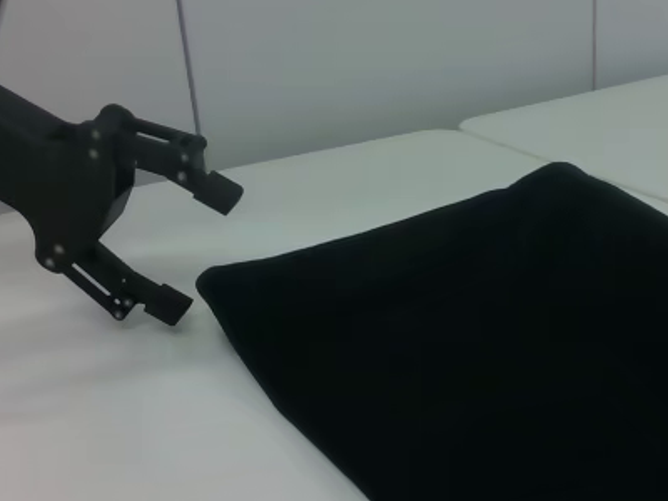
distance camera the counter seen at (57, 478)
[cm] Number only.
40.1
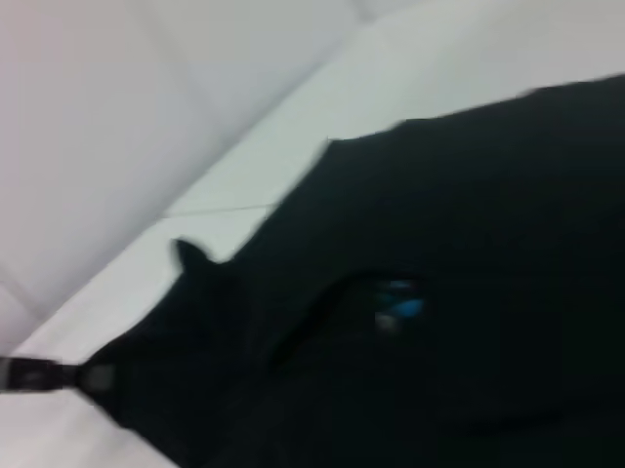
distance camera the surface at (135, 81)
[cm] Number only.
87.1
